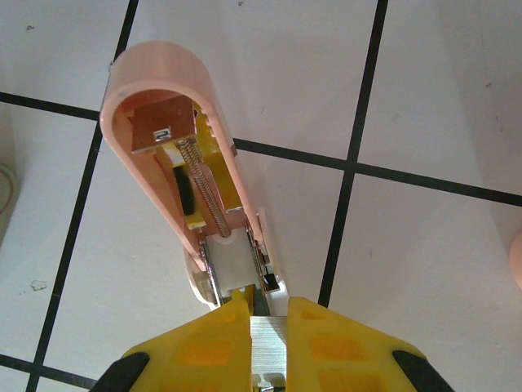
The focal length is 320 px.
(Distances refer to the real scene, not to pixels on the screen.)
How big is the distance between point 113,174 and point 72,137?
2.4cm

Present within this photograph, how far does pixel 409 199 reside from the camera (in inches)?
4.65

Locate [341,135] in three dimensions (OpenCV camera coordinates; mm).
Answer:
(31, -24, 122)

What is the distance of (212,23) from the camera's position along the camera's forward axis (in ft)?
0.426

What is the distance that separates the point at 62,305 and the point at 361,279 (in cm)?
11.4

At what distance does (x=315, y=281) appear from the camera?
11.8 centimetres

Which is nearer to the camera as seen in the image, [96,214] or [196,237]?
[196,237]

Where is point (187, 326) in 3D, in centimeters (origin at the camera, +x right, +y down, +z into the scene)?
(-1.7, 3.0, 7.5)

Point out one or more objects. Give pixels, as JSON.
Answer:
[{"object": "staples", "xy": [269, 347]}]

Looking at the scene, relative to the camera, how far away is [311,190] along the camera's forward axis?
12.1 cm

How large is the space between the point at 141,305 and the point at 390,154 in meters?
0.110

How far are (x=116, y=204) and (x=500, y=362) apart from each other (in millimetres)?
150

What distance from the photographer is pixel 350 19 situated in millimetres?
126

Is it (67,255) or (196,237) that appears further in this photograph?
(67,255)

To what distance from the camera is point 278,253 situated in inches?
4.68

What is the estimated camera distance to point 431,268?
115 mm

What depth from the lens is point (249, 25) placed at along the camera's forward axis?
0.129 metres
